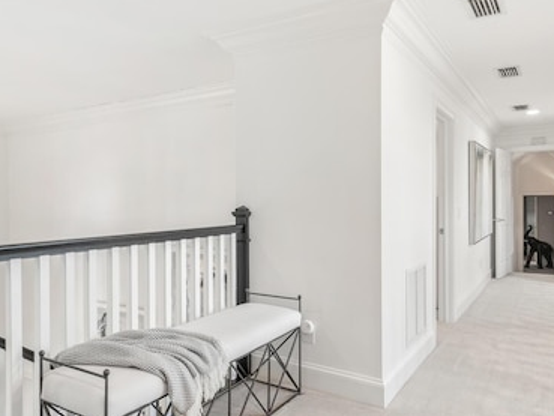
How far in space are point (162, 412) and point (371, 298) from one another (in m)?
1.33

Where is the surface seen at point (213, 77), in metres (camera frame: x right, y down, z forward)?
(-0.59, -1.22, 4.49)

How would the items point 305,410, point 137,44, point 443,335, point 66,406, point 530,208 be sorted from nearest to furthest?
point 66,406, point 305,410, point 137,44, point 443,335, point 530,208

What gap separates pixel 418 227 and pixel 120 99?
3.65m

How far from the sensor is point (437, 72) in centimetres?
395

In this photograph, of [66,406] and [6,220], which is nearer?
[66,406]

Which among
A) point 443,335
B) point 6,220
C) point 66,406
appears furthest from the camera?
point 6,220

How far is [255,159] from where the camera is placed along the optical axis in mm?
3243

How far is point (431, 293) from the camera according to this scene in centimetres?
379

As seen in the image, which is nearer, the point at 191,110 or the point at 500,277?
the point at 191,110

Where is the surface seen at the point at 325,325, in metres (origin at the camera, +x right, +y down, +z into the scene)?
(0.30, 0.74, 2.97)

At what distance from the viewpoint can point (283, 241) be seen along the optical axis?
313 centimetres

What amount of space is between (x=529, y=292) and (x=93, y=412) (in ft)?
19.5

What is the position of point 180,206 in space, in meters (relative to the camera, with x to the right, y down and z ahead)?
(-1.07, -0.01, 5.26)

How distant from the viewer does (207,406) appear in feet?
8.50

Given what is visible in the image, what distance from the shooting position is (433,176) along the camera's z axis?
13.0 feet

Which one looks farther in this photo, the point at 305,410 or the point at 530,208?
the point at 530,208

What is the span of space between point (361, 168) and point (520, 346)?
221cm

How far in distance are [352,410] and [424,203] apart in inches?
66.9

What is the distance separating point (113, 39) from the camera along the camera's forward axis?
11.2ft

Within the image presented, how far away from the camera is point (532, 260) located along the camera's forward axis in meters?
10.2

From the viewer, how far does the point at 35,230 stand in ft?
21.2

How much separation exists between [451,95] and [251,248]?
2.65 m
